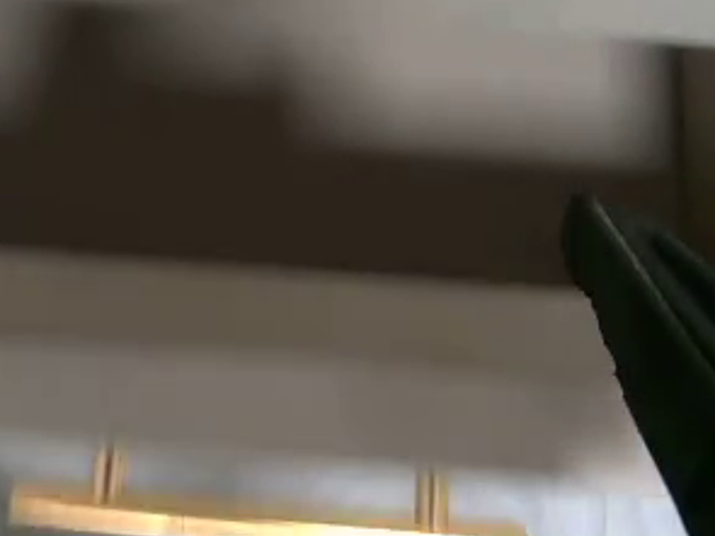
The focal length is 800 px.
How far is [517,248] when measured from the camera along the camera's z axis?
30.7 centimetres

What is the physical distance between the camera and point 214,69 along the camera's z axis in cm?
29.0

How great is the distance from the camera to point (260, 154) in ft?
0.96

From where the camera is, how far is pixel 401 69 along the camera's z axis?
0.986ft

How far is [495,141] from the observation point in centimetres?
30.6

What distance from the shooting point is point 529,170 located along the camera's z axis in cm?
30.8

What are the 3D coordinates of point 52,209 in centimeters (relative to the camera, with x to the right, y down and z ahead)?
(-11.3, -2.1, 27.9)

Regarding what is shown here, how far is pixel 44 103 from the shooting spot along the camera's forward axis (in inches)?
10.97

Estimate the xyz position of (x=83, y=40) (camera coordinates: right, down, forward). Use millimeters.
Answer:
(-103, -86, 282)

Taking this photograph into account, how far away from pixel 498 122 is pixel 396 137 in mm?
38

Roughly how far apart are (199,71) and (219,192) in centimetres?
4.6

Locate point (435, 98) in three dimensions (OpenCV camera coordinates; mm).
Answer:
(28, -63, 302)

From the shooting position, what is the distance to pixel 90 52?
0.926 feet

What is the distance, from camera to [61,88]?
0.28m
